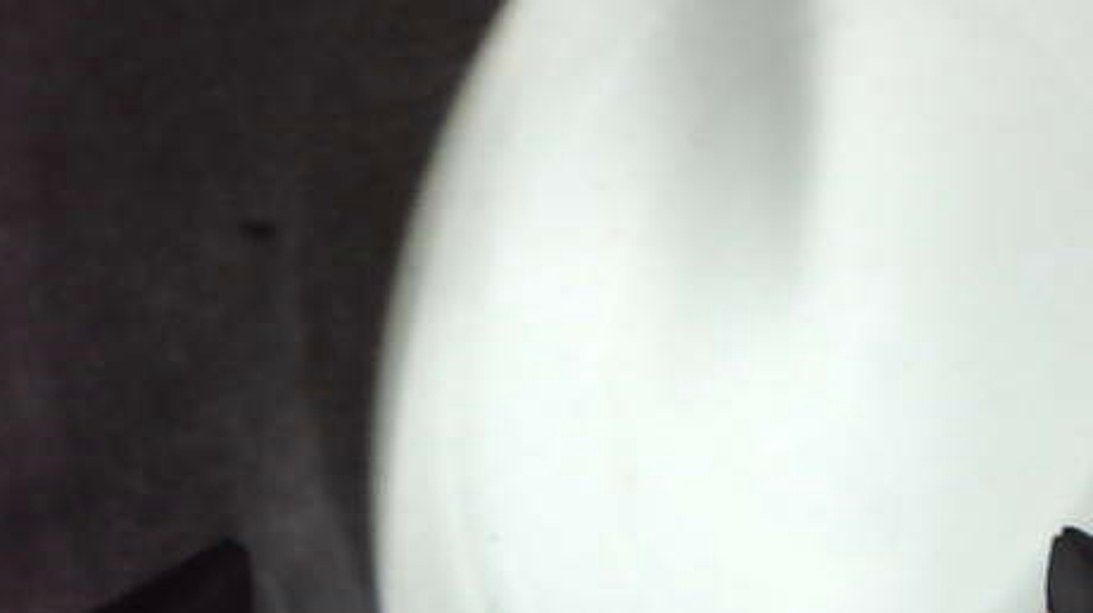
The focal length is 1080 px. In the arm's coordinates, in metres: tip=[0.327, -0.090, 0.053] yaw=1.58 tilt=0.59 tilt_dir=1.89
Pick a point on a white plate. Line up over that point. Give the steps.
White plate: pixel (892, 219)
Going straight down, the gripper lands at: (540, 483)
Error right in the image: about 0.068 m
Error up in the image: about 0.032 m
Image right, in the arm's axes = (cos(yaw), sin(yaw)) = (cos(1.58), sin(1.58)) = (-0.009, 1.000)
Image up, in the arm's axes = (-sin(yaw), cos(yaw)) = (-1.000, -0.009)
Move = error right * image right + error up * image up = 0.068 * (-0.009, 1.000) + 0.032 * (-1.000, -0.009) = (-0.033, 0.068) m
Target = tip + move = (0.327, -0.090) + (-0.033, 0.068) = (0.294, -0.022) m
Distance to move = sqrt((-0.033)^2 + 0.068^2) = 0.076 m
Lined up already (within 0.02 m)? 0.076 >= 0.02, so no
